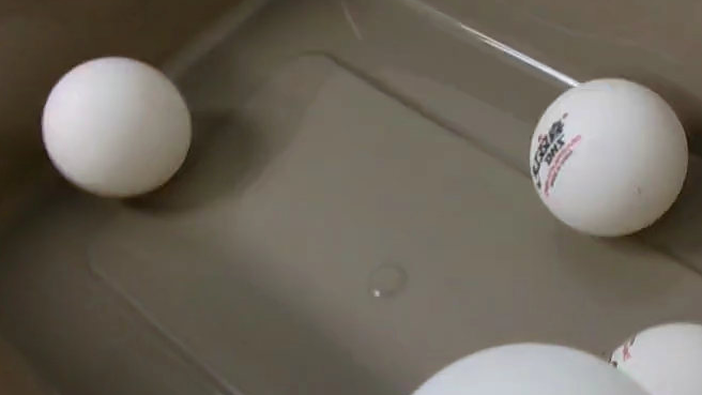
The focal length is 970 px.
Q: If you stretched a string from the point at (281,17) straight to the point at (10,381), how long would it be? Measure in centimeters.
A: 15.0 cm.
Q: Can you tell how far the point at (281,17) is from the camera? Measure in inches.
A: 13.8 in.
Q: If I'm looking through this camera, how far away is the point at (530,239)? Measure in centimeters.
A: 26.1 cm.
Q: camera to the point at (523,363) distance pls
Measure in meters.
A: 0.111 m.
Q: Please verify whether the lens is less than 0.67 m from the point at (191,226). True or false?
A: True.
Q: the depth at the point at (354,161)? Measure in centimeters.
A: 29.8 cm.
